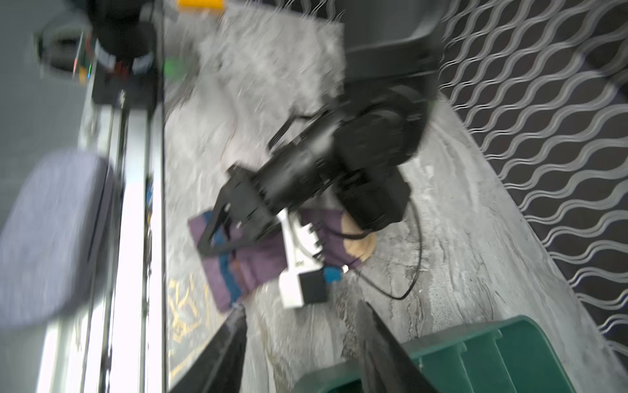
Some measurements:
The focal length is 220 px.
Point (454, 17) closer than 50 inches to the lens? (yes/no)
yes

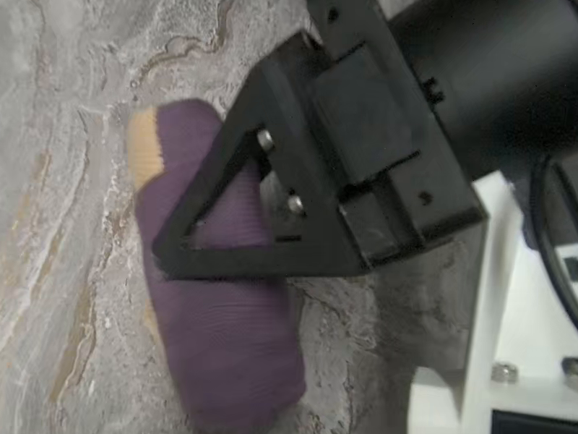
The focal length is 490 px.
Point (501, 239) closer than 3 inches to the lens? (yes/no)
no

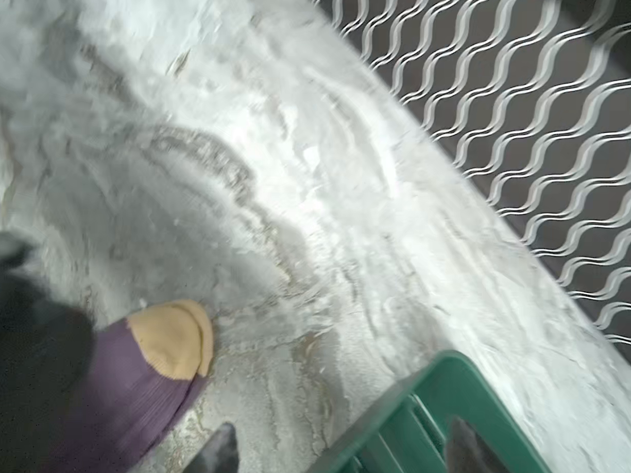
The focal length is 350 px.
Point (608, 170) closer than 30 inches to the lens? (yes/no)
yes

